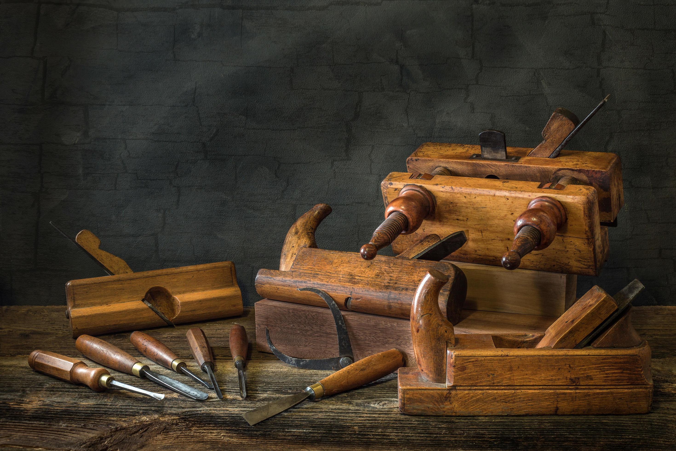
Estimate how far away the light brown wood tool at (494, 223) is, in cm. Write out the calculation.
Edges: (385, 206), (599, 222)
Real span across the line of sight ≈ 24.1 cm
Span in pixels = √((599 - 385)² + (222 - 206)²) = 215 px
Focal length ≈ 1590 px
Distance from the camera = focal length × real span / span in pixels = 1590 × 24.1 / 215 = 178.2 cm
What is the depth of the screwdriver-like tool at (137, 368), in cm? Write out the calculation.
Edges: (76, 340), (206, 398)
Real span across the line of sight ≈ 16.0 cm
Span in pixels = √((206 - 76)² + (398 - 340)²) = 142 px
Distance from the camera = focal length × real span / span in pixels = 1590 × 16.0 / 142 = 179.2 cm
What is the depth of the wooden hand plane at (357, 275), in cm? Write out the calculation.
Edges: (259, 271), (464, 301)
Real span across the line of sight ≈ 23.4 cm
Span in pixels = √((464 - 259)² + (301 - 271)²) = 207 px
Distance from the camera = focal length × real span / span in pixels = 1590 × 23.4 / 207 = 179.7 cm
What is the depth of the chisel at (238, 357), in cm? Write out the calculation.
Edges: (241, 325), (241, 397)
Real span across the line of sight ≈ 8.3 cm
Span in pixels = 397 - 325 = 72 px
Distance from the camera = focal length × real span / span in pixels = 1590 × 8.3 / 72 = 183.3 cm
